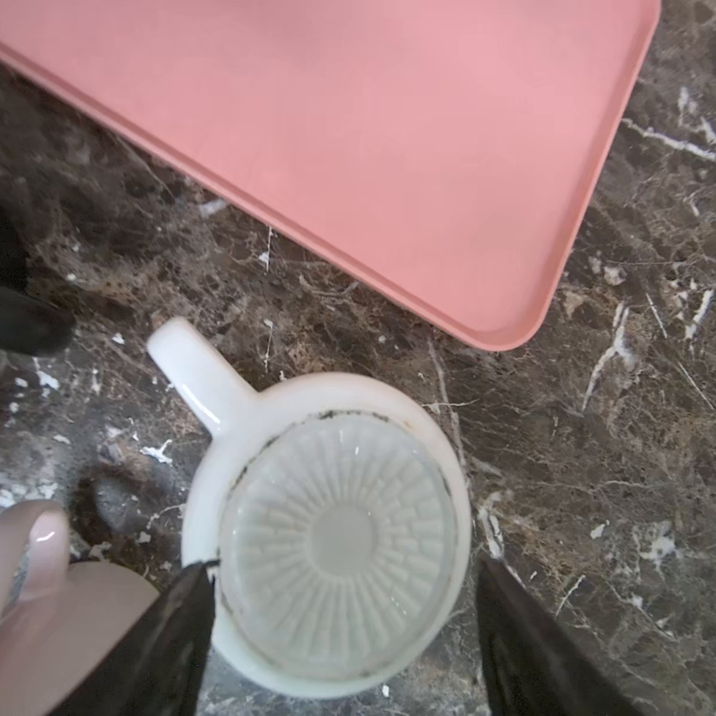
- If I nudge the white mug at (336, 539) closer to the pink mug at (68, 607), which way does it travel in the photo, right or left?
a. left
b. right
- a
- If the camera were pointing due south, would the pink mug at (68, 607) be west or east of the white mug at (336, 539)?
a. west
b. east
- b
